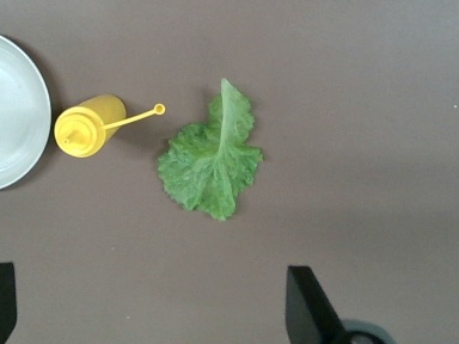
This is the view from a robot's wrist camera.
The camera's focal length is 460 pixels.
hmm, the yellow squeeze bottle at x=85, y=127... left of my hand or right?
For the yellow squeeze bottle at x=85, y=127, it's left.

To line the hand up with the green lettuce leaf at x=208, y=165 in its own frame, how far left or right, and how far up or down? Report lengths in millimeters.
It's 41 millimeters to the right and 51 millimeters down.

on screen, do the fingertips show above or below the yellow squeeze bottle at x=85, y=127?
The fingertips appear below the yellow squeeze bottle at x=85, y=127 in the image.

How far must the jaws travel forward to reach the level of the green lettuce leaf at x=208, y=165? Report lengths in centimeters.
37.6 centimeters in the pointing direction.

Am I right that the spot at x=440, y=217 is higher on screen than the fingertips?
Yes.

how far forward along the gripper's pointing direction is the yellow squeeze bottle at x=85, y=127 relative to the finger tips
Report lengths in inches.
Still 10.0 inches.

